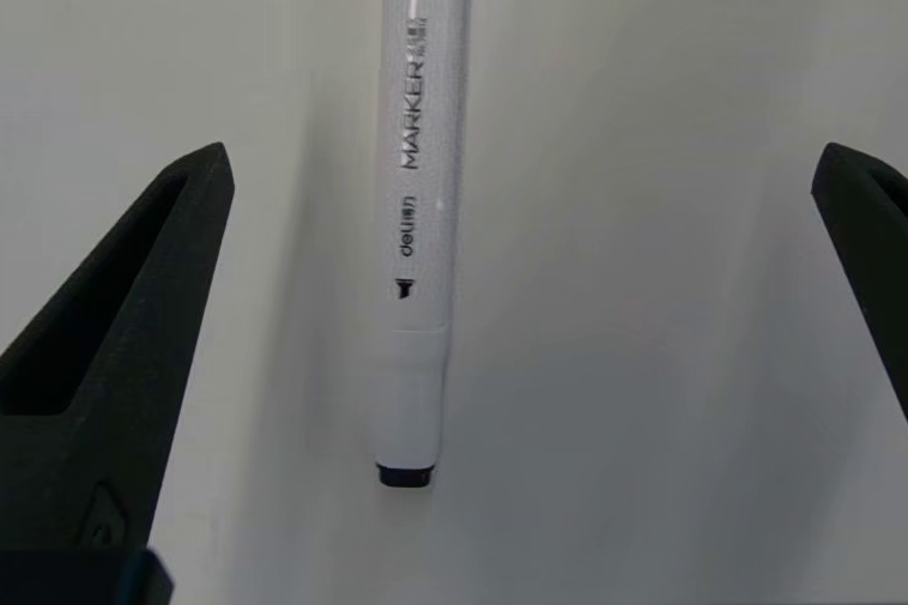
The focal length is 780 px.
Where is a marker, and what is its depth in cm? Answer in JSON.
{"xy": [418, 158], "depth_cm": 15.4}
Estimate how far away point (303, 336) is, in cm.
17.8
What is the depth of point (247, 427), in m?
0.18
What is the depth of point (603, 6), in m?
0.16
